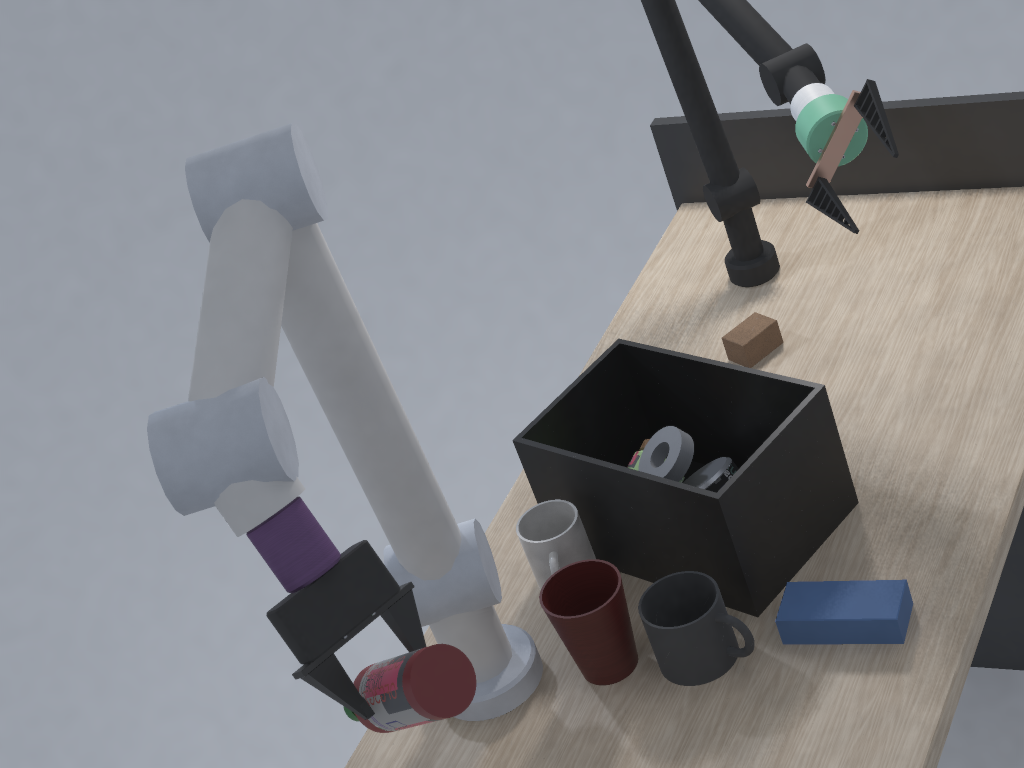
the cup located at <592, 619>/the bottle located at <416, 688> farther from lens - the cup
distance from camera to the mug located at <695, 641> - 2.1 m
the block located at <845, 612> z-depth - 2.1 m
the point at <57, 280> observed depth - 5.6 m
range to the point at <733, 714> - 2.1 m
the point at <854, 560> range from camera - 2.2 m
